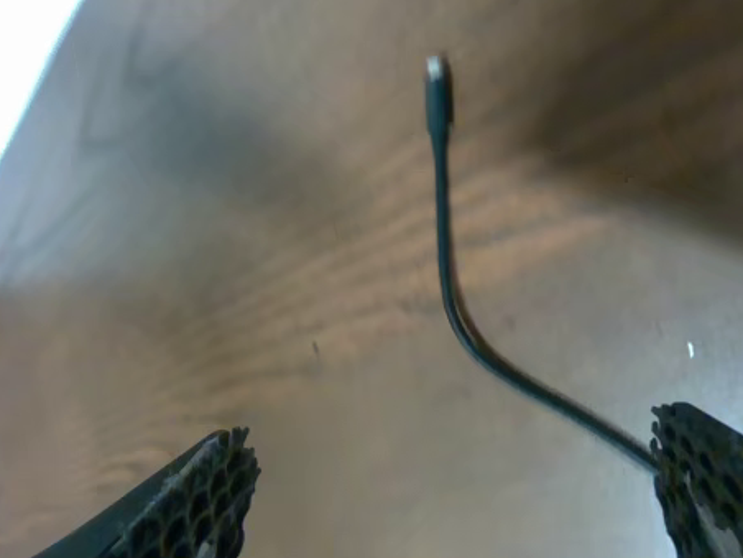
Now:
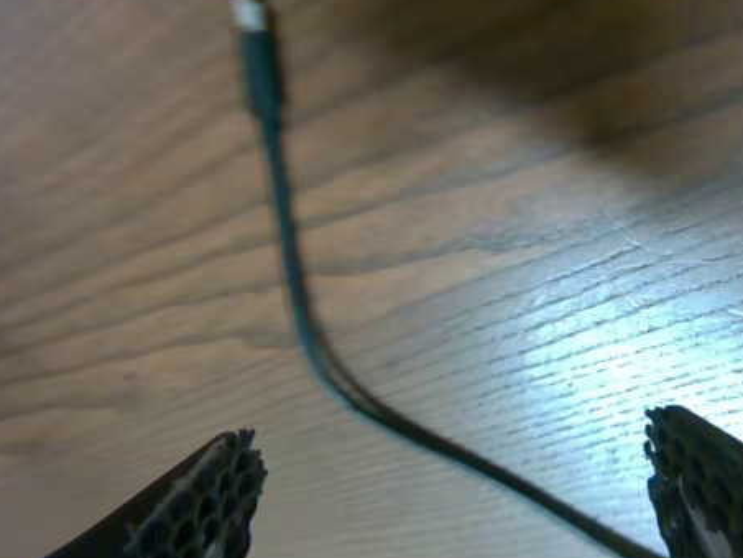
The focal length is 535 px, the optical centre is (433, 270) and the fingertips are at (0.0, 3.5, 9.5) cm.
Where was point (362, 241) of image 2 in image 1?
[496, 218]
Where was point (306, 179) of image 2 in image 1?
[460, 175]
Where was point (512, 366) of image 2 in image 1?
[601, 326]
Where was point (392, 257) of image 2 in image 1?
[516, 230]
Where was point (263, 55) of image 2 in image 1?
[440, 93]
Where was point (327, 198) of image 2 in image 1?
[474, 188]
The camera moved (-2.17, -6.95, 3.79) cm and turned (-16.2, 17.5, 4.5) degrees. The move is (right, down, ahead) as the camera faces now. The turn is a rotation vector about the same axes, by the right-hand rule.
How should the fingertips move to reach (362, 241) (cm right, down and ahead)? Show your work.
Same point in image 1: (496, 218)
Lens distortion: small
With the camera's turn undone = (496, 218) rotated by (16.2, -17.5, -4.5) degrees = (318, 55)
Shift in y = 55 − 241 = -186 px
Pixels from centre = 55 − 270 = -215 px
Depth = (focal length × move down − pixels from centre × move ahead) ÷ shift = (535 × (-6.95) − (-215) × 3.79) ÷ (-186) = (-3718.25 − (-814.85)) ÷ (-186) = -2903.4 ÷ (-186) = 15.6 cm
Right of the camera = (x − centre x) × depth ÷ focal length = (362 − 433) × 15.6 ÷ 535 = -2.1 cm
Down from the camera = (y − centre y) × depth ÷ focal length = (241 − 270) × 15.6 ÷ 535 = -0.8 cm
From the fingertips = (right, down, depth) − fingertips = (-2.1, -0.8, 15.6) − (0.0, 3.5, 9.5) = (-2.1, -4.3, 6.1) cm
Between the fingers? no
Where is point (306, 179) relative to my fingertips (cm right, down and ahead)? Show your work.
Same point in image 1: (460, 175)
Lens distortion: small
With the camera's turn undone = (460, 175) rotated by (16.2, -17.5, -4.5) degrees = (271, 3)
Shift in y = 3 − 179 = -176 px
Pixels from centre = 3 − 270 = -267 px
Depth = (focal length × move down − pixels from centre × move ahead) ÷ shift = (535 × (-6.95) − (-267) × 3.79) ÷ (-176) = (-3718.25 − (-1011.93)) ÷ (-176) = -2706.32 ÷ (-176) = 15.4 cm
Right of the camera = (x − centre x) × depth ÷ focal length = (306 − 433) × 15.4 ÷ 535 = -3.7 cm
Down from the camera = (y − centre y) × depth ÷ focal length = (179 − 270) × 15.4 ÷ 535 = -2.6 cm
From the fingertips = (right, down, depth) − fingertips = (-3.7, -2.6, 15.4) − (0.0, 3.5, 9.5) = (-3.7, -6.1, 5.9) cm
Between the fingers? no
